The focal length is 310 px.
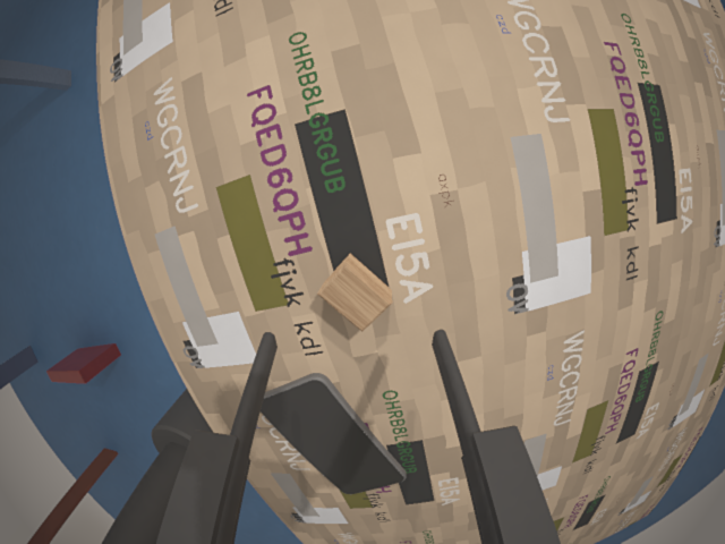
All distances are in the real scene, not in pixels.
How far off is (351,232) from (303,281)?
4.5cm

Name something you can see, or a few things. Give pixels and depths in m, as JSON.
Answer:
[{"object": "block", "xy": [356, 292], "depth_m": 0.170}, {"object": "phone", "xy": [331, 434], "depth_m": 0.224}]

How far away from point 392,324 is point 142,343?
4.673 ft

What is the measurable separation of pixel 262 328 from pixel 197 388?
10.2cm

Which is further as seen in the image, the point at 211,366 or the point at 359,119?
the point at 211,366

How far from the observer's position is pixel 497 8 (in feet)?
0.43

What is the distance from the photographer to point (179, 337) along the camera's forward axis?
0.717 ft

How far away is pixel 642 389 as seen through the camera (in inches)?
8.10

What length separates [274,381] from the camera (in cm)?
22.2

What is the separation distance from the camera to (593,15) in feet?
0.40

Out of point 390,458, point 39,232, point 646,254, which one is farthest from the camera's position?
point 39,232

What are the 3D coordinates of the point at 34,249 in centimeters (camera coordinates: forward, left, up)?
(106.4, 193.6, 13.0)

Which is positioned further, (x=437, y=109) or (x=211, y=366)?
(x=211, y=366)

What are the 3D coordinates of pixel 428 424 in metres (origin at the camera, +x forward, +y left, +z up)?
(0.225, -0.054, -0.124)

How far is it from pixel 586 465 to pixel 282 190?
41.7cm

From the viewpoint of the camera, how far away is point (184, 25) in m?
0.14

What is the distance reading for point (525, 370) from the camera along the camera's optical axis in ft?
0.67

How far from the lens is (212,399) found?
23.6 centimetres
